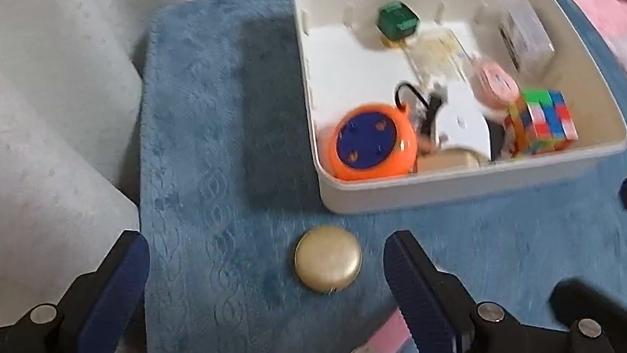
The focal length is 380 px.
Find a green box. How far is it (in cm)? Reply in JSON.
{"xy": [397, 20], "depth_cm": 37.4}
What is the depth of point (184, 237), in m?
0.318
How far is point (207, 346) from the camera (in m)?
0.267
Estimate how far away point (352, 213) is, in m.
0.306
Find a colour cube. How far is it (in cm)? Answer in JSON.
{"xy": [541, 121], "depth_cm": 27.7}
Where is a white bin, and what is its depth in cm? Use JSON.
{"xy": [464, 191], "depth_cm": 27.5}
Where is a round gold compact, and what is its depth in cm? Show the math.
Pixel: (328, 258)
Opposite edges: (311, 290), (343, 227)
Apparent span = √((343 - 311)² + (290 - 227)²) = 71 px
Physical span ≈ 5.6 cm
Depth = focal length · physical span / apparent span = 380 · 5.6 / 71 = 30.0 cm
